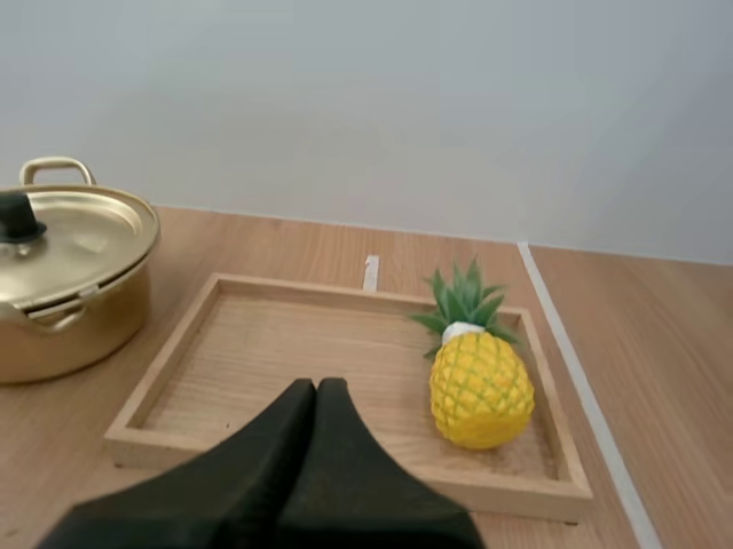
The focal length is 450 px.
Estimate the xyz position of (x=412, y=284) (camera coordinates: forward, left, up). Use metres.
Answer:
(0.415, -0.040, -0.005)

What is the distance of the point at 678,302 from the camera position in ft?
1.394

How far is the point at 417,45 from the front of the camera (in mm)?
387

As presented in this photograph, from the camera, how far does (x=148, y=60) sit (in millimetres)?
410

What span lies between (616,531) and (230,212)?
17.50 inches

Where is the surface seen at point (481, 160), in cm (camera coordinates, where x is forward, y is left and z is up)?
(44.4, -11.2, 11.9)

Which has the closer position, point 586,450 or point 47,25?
point 586,450

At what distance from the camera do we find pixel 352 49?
0.393 metres

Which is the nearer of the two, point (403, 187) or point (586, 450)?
point (586, 450)

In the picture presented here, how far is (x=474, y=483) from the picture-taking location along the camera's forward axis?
23.1cm

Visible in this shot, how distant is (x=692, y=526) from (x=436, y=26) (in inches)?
15.66

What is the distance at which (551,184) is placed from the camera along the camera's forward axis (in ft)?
1.489

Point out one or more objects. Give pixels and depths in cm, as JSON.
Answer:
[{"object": "pineapple", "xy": [482, 388], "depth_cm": 23.5}, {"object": "wooden tray", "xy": [300, 351], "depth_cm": 32.0}]

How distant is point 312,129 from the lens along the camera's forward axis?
439 mm

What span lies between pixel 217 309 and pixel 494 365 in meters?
0.217

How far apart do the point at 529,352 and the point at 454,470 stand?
0.123 m

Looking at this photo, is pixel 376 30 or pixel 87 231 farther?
pixel 376 30

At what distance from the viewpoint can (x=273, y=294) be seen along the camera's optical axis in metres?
0.361
